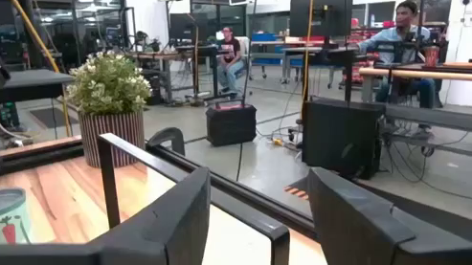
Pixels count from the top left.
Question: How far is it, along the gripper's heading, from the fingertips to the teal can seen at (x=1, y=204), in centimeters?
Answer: 20.9

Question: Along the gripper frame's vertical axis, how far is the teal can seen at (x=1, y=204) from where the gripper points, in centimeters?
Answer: 15.7 down

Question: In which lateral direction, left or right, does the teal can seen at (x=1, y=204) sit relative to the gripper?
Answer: left

